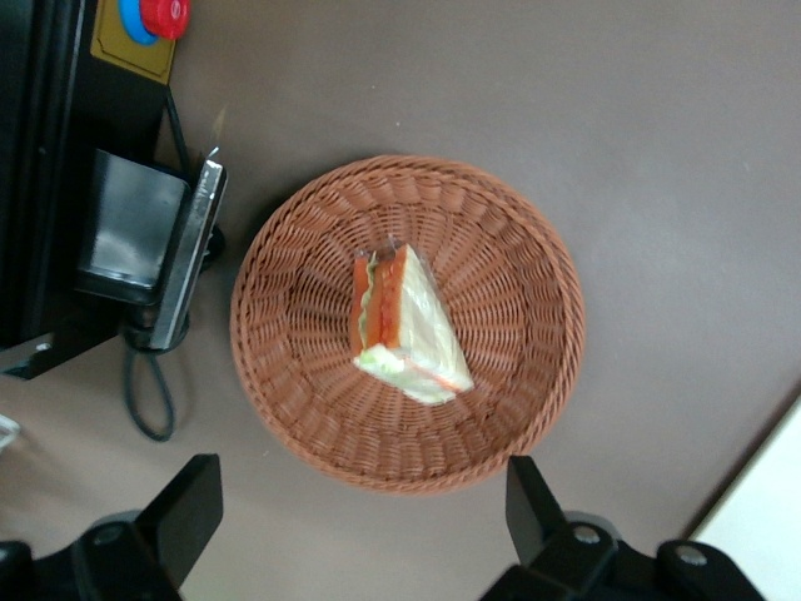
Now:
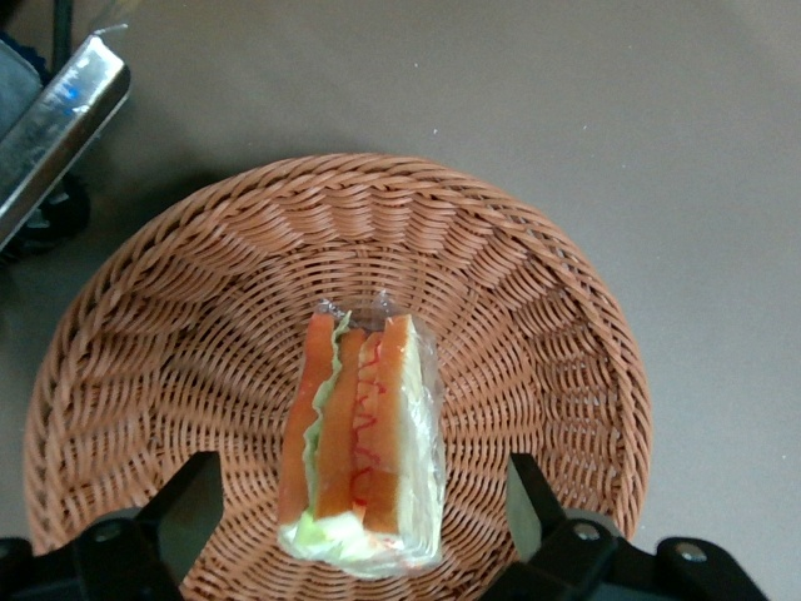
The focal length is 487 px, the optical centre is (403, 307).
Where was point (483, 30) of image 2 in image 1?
[408, 47]
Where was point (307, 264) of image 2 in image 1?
[345, 231]
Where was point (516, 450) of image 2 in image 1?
[505, 309]
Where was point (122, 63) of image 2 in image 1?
[221, 167]
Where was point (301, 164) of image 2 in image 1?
[319, 181]
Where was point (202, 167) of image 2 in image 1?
[273, 193]
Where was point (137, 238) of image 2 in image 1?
[253, 246]
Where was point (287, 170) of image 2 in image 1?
[313, 187]
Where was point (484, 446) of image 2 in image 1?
[483, 311]
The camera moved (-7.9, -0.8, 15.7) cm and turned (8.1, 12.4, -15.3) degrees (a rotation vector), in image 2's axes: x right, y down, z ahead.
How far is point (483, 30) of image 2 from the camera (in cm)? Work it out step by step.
Same point in image 1: (408, 47)
Lens distortion: small
With the camera's turn undone = (408, 47) rotated by (-8.1, -12.4, 15.3) degrees = (362, 124)
Parallax in x = 362 - 483 = -121 px
Pixels from centre = 362 - 403 = -41 px
Depth = (focal length * move right - pixels from centre * move ahead) / parallax = (487 * (-7.9) - (-41) * 15.7) / (-121) = (-3847.3 - (-643.7)) / (-121) = -3203.6 / (-121) = 26.5 cm
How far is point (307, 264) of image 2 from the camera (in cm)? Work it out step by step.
Same point in image 1: (345, 231)
Lens distortion: small
With the camera's turn undone = (345, 231) rotated by (-8.1, -12.4, 15.3) degrees = (250, 271)
Parallax in x = 250 - 307 = -57 px
Pixels from centre = 250 - 403 = -153 px
Depth = (focal length * move right - pixels from centre * move ahead) / parallax = (487 * (-7.9) - (-153) * 15.7) / (-57) = (-3847.3 - (-2402.1)) / (-57) = -1445.2 / (-57) = 25.4 cm
